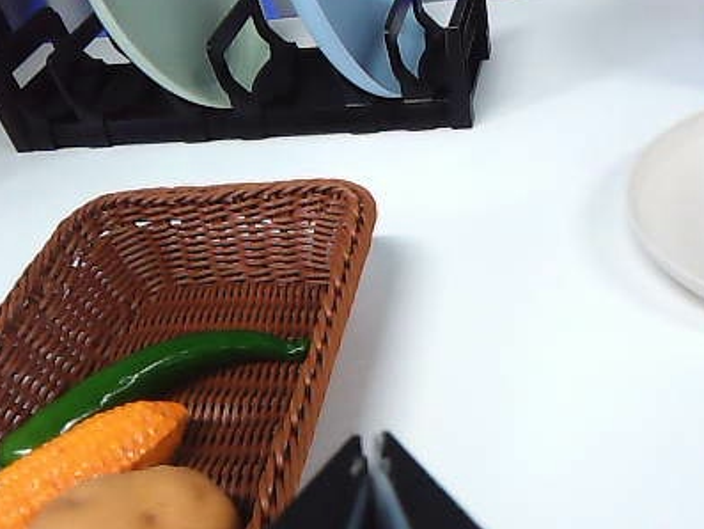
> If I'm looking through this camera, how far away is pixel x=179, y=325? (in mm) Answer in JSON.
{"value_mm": 470}
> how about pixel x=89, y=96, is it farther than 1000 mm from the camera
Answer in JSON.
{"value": false}
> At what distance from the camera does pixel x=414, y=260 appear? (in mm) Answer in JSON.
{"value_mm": 491}
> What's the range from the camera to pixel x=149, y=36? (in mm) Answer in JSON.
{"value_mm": 606}
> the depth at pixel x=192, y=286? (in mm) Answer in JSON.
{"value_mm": 494}
